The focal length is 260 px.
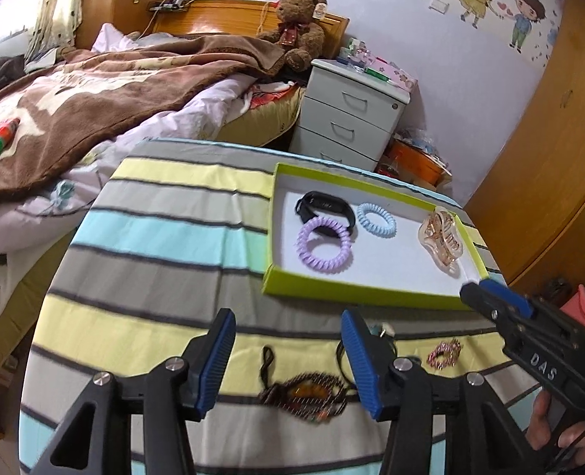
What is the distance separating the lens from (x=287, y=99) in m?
0.91

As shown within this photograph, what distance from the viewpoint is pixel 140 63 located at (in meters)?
0.76

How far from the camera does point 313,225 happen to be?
0.788ft

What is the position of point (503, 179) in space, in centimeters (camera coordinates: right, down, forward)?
(102.1, -29.2, 91.7)

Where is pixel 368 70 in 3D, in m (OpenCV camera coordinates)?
(0.346, -0.761, 0.959)

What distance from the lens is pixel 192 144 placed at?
328 millimetres

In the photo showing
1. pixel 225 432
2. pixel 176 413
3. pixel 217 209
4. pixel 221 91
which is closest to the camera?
pixel 176 413

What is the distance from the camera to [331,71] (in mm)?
828

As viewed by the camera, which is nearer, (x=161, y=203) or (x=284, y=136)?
(x=161, y=203)

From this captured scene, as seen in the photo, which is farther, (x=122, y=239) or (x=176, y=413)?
(x=122, y=239)

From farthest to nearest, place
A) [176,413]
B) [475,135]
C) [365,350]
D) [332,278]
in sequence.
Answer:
[475,135] → [332,278] → [365,350] → [176,413]

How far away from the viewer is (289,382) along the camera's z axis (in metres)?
0.15

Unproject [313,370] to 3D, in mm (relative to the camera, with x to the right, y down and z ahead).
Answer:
(16, 96, 168)

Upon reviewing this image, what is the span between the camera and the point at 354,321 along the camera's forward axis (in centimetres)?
10.7

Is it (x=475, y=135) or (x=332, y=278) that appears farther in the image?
(x=475, y=135)

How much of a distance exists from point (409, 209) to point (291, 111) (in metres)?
0.79

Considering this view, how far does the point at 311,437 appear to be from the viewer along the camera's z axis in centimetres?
13.3

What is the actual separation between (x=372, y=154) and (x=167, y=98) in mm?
783

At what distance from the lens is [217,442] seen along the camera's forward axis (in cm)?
11.7

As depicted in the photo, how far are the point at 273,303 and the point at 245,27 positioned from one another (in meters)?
1.65

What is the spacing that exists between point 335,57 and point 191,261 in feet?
4.32

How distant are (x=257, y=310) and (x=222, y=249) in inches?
2.50

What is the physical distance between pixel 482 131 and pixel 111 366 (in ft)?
5.32
